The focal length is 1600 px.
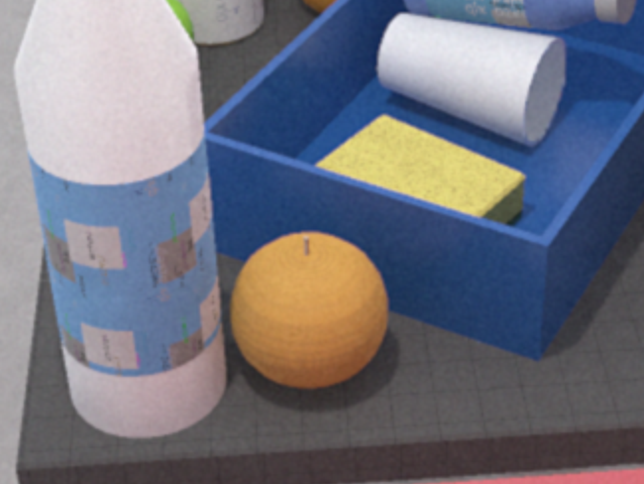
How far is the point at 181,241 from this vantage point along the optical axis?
2.330 feet

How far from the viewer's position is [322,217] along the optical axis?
2.698ft

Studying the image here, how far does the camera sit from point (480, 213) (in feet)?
2.779

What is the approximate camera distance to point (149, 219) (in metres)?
0.693

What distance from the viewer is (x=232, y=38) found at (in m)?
1.041

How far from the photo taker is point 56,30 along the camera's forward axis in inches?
25.61

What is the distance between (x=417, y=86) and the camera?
94.4 cm

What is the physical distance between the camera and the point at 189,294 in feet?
2.397

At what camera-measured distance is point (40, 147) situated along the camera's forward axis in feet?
2.231
